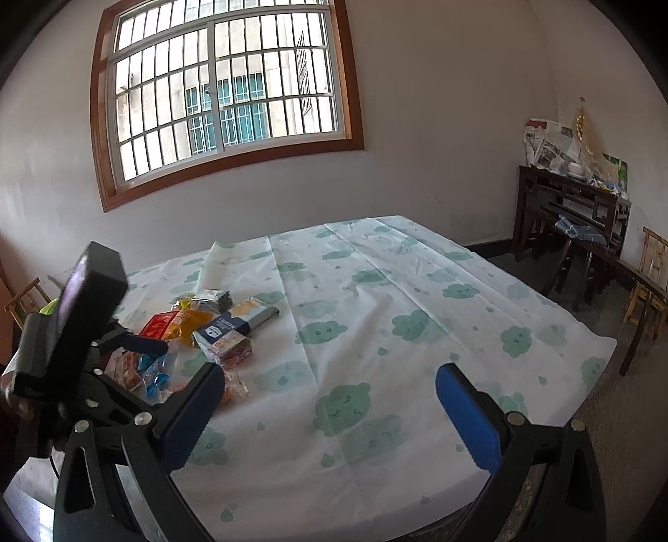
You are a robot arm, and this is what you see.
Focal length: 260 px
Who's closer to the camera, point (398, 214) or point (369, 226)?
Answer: Point (369, 226) is nearer the lens.
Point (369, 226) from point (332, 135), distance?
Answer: About 91.9 cm, straight-line.
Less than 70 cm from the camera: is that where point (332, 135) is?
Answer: nope
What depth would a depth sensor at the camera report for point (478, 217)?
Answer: Maybe 165.5 cm.
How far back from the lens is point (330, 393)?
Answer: Point (330, 393) sits about 24.2 cm away.
